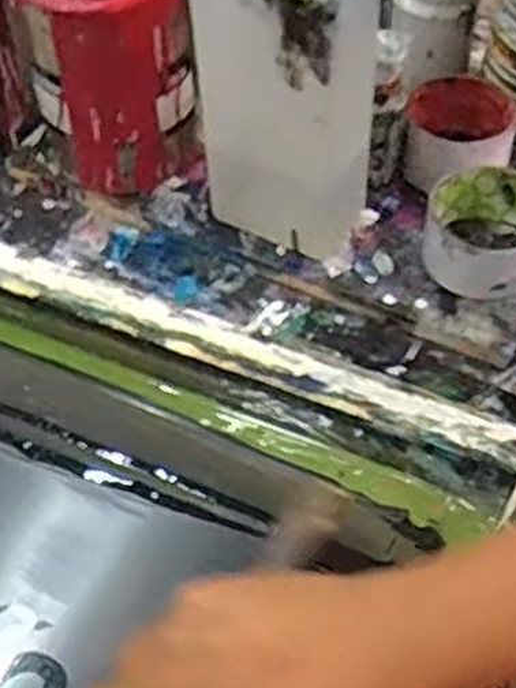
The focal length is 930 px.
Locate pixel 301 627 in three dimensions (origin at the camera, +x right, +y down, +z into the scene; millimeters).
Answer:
(16, 106, 338)

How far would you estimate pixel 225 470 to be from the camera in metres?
0.530

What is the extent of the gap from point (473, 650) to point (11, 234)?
1.615 ft

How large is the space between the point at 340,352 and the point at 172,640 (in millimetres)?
310

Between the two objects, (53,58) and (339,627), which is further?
(53,58)

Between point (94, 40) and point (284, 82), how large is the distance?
13.2 cm

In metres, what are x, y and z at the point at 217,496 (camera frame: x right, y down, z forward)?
(-0.023, 0.086, 0.518)

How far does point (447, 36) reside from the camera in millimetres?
705

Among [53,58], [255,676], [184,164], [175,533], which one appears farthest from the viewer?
[184,164]

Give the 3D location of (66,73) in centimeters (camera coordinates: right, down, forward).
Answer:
(-12.3, -17.3, 62.6)

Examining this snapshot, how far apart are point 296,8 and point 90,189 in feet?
0.807

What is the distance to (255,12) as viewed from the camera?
1.733 ft

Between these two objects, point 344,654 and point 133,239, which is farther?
point 133,239

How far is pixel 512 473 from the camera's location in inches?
18.17

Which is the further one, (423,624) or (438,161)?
(438,161)

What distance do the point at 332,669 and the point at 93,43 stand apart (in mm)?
431

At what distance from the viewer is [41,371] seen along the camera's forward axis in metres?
0.591

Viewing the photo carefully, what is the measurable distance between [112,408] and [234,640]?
0.837ft

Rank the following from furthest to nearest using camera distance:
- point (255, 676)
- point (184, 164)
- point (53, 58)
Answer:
1. point (184, 164)
2. point (53, 58)
3. point (255, 676)

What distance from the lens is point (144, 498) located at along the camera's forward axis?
520mm

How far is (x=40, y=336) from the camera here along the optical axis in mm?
605

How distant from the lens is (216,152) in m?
0.623

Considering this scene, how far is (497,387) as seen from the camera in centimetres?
59.3
